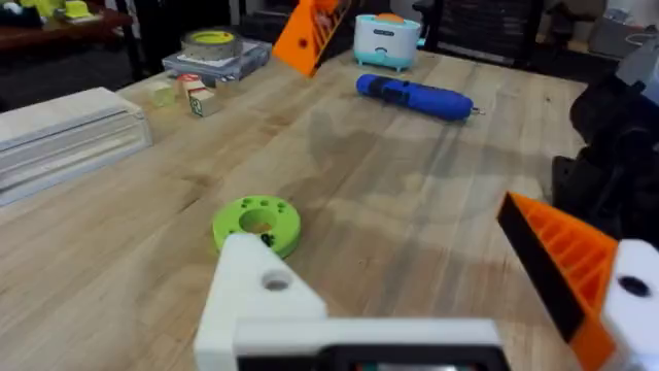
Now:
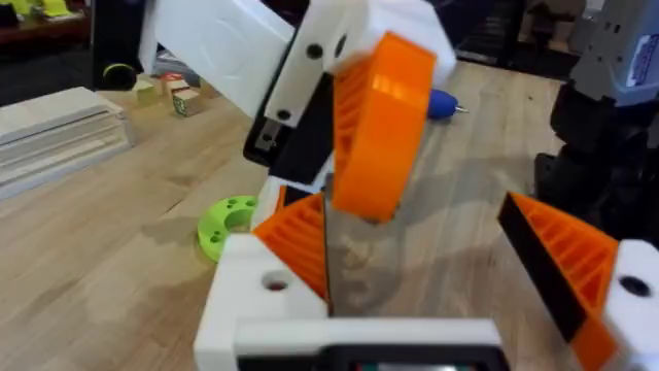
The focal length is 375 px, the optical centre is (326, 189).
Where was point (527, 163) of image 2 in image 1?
[544, 166]
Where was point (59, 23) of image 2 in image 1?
[80, 24]
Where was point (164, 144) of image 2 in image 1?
[180, 144]
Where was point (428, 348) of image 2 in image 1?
on the gripper
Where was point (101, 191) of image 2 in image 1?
[119, 189]
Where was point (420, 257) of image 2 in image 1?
[433, 259]
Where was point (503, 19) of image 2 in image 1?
[520, 19]
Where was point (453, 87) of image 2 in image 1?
[469, 87]
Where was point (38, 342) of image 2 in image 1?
[59, 335]
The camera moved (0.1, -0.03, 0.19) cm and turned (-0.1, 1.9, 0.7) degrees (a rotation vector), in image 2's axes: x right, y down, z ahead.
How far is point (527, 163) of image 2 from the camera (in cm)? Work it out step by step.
Same point in image 1: (544, 166)
Lens distortion: small
Without the rotation = (544, 166) rotated by (0.1, -1.9, -0.7) degrees = (527, 163)
Shift in x = 527 - 527 = 0 px, too small to triangulate
Depth: about 54.8 cm
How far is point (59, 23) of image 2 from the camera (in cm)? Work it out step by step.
Same point in image 1: (80, 24)
Lens distortion: small
Without the rotation = (80, 24) rotated by (0.1, -1.9, -0.7) degrees = (60, 23)
Shift in x = 60 - 59 = 1 px, too small to triangulate
Depth: about 123.6 cm
